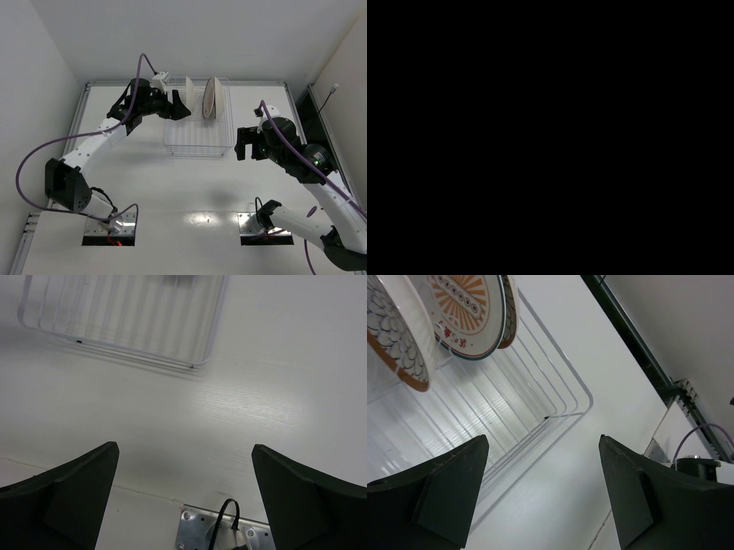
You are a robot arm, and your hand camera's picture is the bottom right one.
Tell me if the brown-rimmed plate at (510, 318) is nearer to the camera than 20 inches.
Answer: yes
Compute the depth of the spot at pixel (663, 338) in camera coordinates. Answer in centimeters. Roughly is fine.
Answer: 83 centimeters
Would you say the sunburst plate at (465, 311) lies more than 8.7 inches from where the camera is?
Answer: yes
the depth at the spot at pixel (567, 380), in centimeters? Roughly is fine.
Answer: 53 centimeters
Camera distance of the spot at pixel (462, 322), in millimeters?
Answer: 349 millimeters
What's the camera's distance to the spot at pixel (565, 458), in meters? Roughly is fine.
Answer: 0.48 meters
